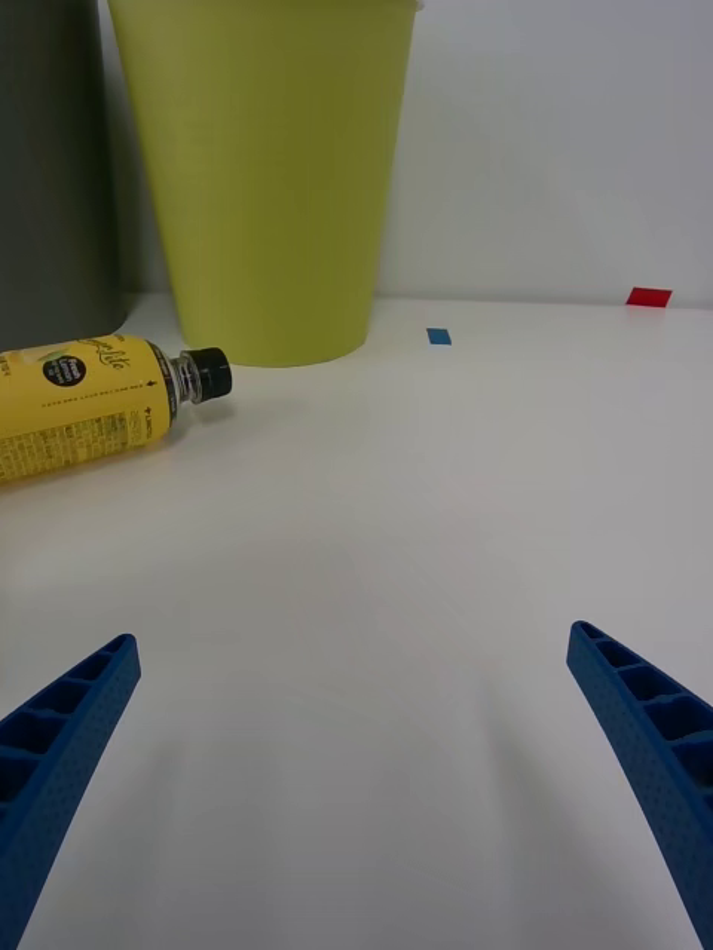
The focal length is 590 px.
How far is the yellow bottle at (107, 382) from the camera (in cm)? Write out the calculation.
Actual size ≈ 6.2 cm
Edges: (100, 338), (120, 452)
Size in pixels = √((120 - 100)² + (452 - 338)²) = 116 px
Distance = focal length × actual size / size in pixels = 590 × 6.2 / 116 = 31.5 cm
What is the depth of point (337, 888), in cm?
16.0
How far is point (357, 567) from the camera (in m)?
0.266
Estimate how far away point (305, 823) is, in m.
0.174
